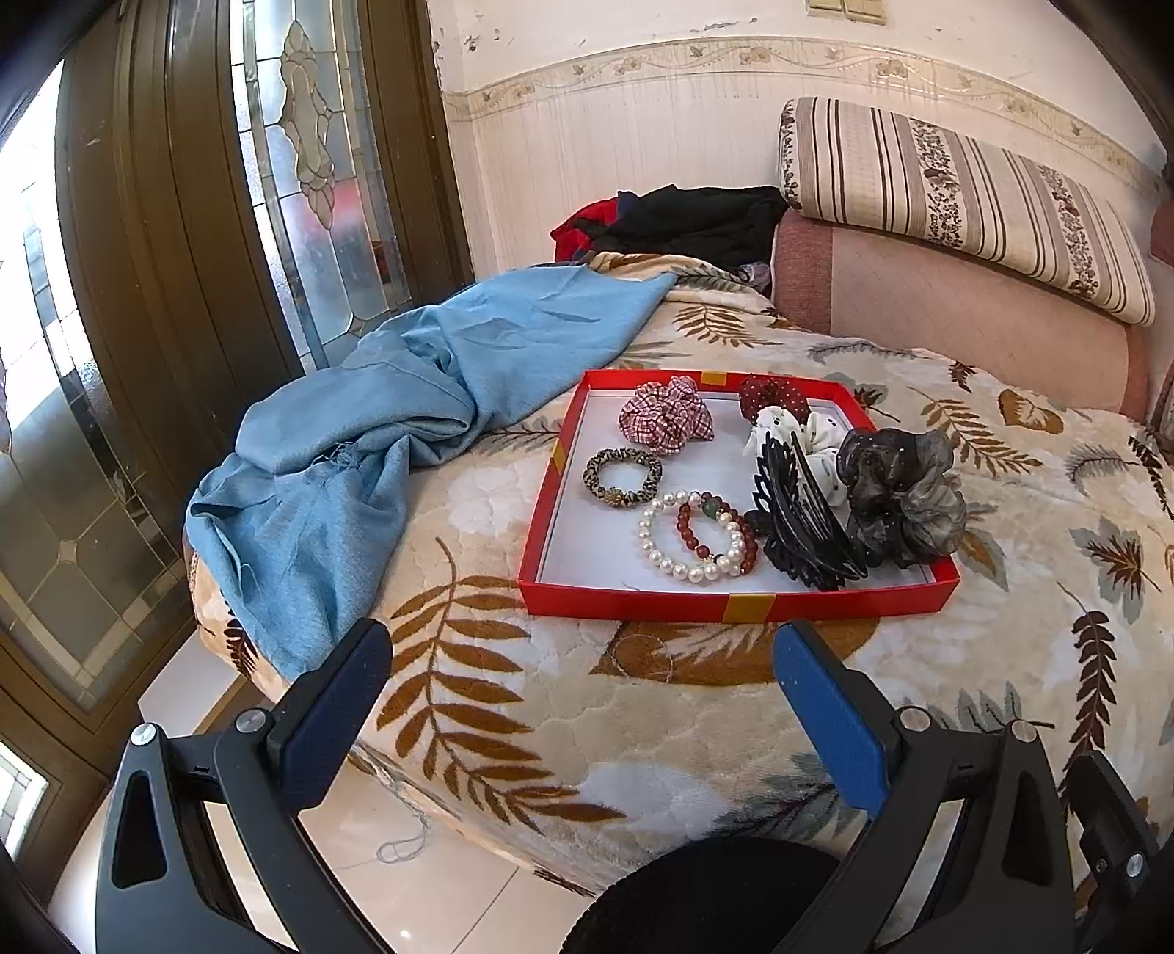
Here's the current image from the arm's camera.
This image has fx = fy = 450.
Q1. A bar sliding in from the right side of the image would reach which one last, the grey-black scrunchie seen at (904, 492) or the leopard scrunchie seen at (621, 475)?
A1. The leopard scrunchie

Q2. Which would a lidar pulse from the camera bounce back from later: the grey-black scrunchie seen at (904, 492) or the leopard scrunchie seen at (621, 475)?
A2. The leopard scrunchie

Q3. From the camera's view, would pushing the grey-black scrunchie seen at (904, 492) on its left side make it slide toward the leopard scrunchie seen at (621, 475)?
A3. No

Q4. If the leopard scrunchie seen at (621, 475) were picked up and set down right beside the grey-black scrunchie seen at (904, 492), would it have moved mostly away from the camera or toward the camera?
A4. Toward the camera

